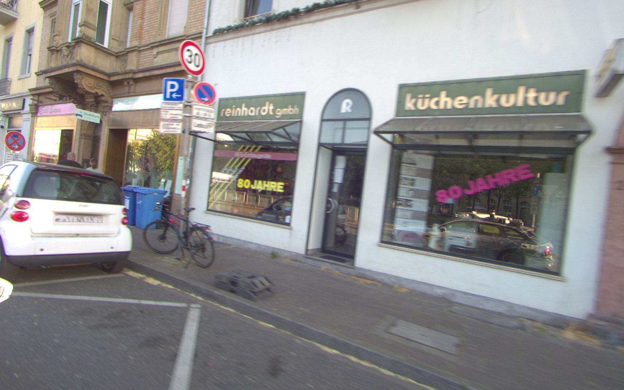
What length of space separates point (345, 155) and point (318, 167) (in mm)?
768

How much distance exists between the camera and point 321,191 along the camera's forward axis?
276 inches

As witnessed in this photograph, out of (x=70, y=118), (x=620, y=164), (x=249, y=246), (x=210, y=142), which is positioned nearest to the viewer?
(x=620, y=164)

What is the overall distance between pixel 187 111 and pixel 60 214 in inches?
205

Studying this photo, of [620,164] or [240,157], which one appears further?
[240,157]

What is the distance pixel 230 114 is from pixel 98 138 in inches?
286

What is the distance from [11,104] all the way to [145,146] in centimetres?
1104

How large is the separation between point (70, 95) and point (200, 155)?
276 inches

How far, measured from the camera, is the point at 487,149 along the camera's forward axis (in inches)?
200

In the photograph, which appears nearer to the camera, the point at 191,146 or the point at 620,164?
the point at 620,164

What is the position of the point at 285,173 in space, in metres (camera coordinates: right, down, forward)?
(-1.02, -1.05, 11.55)

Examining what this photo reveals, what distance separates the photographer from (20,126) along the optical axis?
49.9 feet

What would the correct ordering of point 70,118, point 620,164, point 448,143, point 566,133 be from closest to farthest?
point 566,133
point 620,164
point 448,143
point 70,118

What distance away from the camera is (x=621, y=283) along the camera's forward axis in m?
4.19

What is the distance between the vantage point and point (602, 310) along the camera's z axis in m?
4.28

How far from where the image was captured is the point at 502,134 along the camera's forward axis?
13.7 ft

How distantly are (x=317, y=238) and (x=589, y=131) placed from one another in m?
4.82

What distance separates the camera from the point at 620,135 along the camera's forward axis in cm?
426

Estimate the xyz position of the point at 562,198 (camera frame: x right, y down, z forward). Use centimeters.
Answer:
(402, -8, 518)

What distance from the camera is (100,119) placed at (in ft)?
36.9

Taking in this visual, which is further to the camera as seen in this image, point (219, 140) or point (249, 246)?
point (219, 140)

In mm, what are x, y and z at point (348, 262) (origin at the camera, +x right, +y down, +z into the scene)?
(715, 1152, 6564)

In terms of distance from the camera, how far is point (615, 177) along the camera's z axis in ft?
14.1
